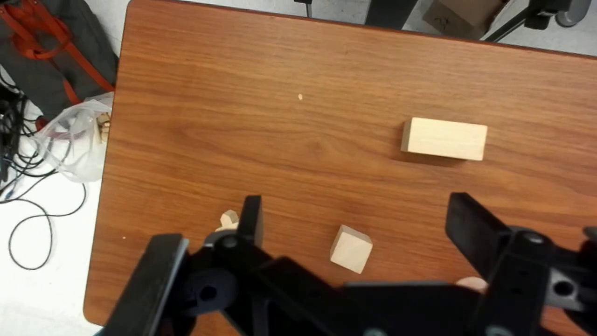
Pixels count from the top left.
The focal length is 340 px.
Input: With the surface at <303, 261> as zero, what's the depth of the surface at <18, 73>?
Output: Approx. 69 cm
Input: How much distance separates the camera from the surface at <137, 156>?
Output: Approx. 35 cm
Input: In three-dimensional space, how far apart are the surface at <124, 80> and the surface at <201, 160>?
Output: Approx. 11 cm
